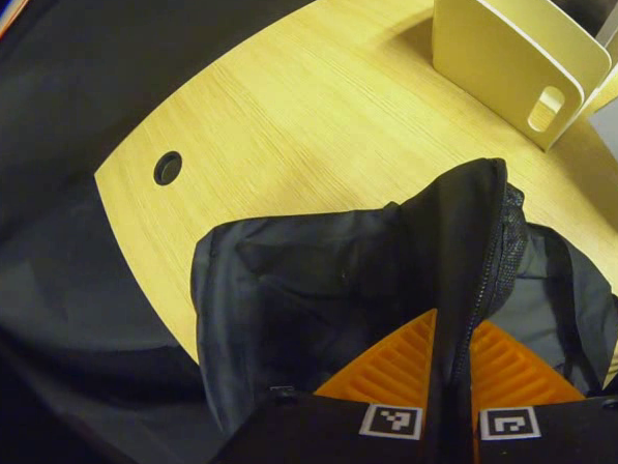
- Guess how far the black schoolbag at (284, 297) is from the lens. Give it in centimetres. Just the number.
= 35
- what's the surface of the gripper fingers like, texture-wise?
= ridged
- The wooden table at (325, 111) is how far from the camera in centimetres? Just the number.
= 43
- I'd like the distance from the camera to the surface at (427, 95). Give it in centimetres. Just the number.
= 39
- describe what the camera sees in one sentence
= A gripper with orange fingers is pinching the zippered edge of a black fabric bag on a light wooden table, with a cream holder or box-like item at the top right.
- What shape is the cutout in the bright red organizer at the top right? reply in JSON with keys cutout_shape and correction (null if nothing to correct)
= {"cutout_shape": "elongated rounded slot", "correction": "the organizer is cream, not bright red"}
